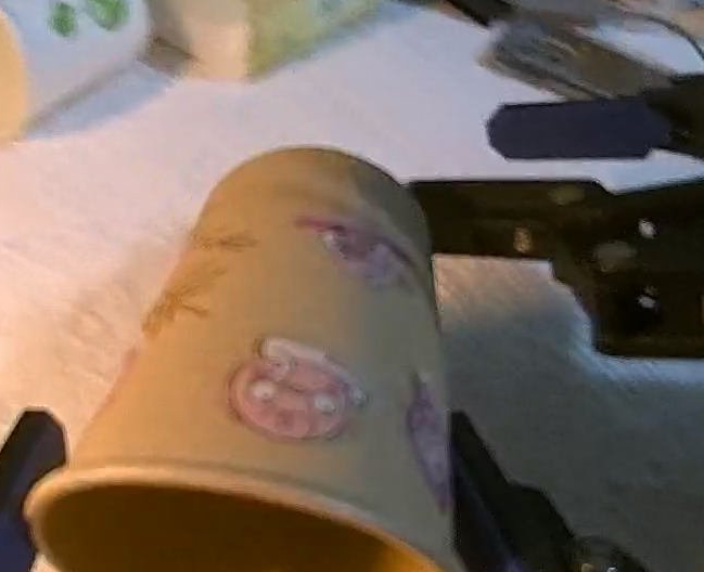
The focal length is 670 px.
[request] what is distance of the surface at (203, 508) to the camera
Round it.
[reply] around 0.12m
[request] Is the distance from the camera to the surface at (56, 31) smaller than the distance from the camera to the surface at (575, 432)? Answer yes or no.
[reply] no
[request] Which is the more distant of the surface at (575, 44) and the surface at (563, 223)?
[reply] the surface at (575, 44)
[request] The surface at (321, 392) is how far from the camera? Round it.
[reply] around 0.08m
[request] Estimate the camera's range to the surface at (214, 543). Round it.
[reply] around 0.11m
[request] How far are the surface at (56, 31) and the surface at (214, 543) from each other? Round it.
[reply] around 0.23m
